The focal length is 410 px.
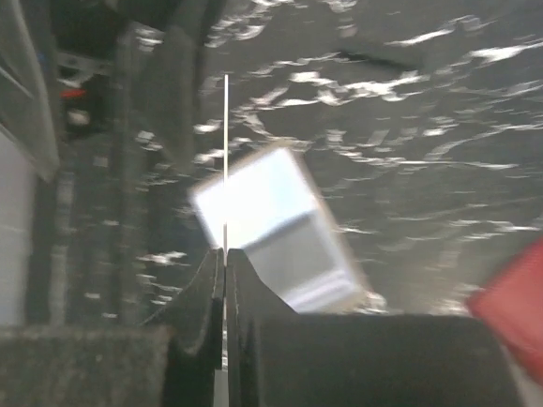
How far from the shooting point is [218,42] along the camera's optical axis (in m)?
0.44

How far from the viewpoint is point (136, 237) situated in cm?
40.4

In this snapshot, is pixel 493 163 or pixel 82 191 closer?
pixel 493 163

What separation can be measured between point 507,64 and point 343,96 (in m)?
0.13

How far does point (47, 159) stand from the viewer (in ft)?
0.54

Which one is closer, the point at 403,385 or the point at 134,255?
the point at 403,385

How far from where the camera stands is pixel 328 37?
40.4cm

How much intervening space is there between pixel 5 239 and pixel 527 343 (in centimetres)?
51.1

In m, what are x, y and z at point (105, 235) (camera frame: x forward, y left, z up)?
(0.417, 0.176, -0.034)

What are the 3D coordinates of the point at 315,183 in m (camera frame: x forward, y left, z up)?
(0.365, -0.038, 0.018)

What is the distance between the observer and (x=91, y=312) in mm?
394

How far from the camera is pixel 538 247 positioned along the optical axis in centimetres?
28.2

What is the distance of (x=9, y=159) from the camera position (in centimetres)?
48.8

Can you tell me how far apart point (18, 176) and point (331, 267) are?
0.40 meters

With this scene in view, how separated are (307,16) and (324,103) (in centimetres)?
10.4

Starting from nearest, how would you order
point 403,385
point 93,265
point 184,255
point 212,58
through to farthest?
point 403,385 → point 184,255 → point 93,265 → point 212,58

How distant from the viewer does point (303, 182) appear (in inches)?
13.89

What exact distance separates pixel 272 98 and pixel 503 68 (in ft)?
0.64

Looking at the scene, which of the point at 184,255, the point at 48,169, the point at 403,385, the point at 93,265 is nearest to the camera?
the point at 403,385

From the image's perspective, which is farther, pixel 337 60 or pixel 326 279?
pixel 337 60

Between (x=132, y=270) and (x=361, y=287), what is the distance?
219 millimetres

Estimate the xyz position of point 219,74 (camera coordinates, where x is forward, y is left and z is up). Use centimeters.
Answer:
(43.0, 5.5, 13.7)

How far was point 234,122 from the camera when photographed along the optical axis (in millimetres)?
407
